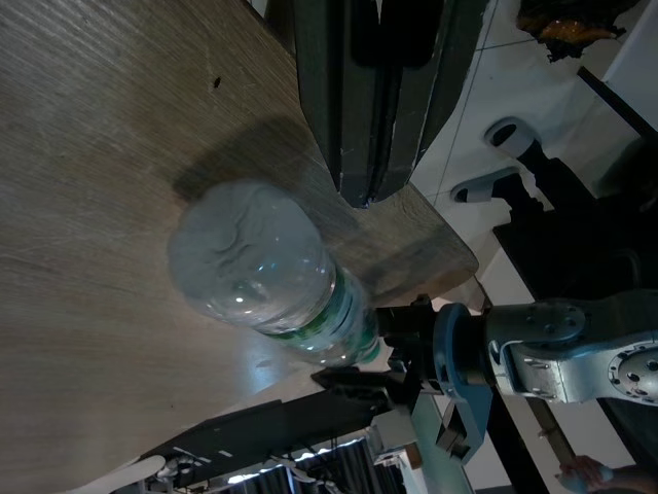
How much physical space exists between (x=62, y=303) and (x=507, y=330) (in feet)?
0.83

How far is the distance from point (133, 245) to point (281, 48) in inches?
4.40

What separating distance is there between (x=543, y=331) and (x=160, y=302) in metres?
0.23

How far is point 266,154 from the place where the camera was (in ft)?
0.55

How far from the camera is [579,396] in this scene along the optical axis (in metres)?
0.24

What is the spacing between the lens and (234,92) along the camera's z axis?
140mm

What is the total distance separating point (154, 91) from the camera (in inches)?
5.18

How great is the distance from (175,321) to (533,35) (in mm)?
1192

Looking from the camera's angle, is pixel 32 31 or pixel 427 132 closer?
pixel 427 132

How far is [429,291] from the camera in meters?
0.32

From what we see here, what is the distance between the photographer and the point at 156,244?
192 mm

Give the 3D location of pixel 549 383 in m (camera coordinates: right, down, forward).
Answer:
(0.130, 0.077, 0.242)

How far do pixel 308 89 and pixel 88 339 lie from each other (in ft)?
0.78

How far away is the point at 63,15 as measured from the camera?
4.26 inches

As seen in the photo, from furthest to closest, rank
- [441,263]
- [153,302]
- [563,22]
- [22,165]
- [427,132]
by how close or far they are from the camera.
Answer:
[563,22], [441,263], [153,302], [22,165], [427,132]

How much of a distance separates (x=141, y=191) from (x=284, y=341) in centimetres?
9.1

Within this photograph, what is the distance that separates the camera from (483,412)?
11.63 inches

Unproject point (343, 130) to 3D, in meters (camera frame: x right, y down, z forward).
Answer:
(0.003, -0.023, 0.076)

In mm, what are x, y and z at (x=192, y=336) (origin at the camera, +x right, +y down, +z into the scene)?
(-94, 57, 281)

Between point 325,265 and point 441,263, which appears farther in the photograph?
point 441,263

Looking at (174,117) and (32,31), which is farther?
(174,117)

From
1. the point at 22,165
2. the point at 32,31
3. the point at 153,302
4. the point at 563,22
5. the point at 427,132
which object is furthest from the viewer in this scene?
the point at 563,22

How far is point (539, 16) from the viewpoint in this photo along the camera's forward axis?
1019 millimetres
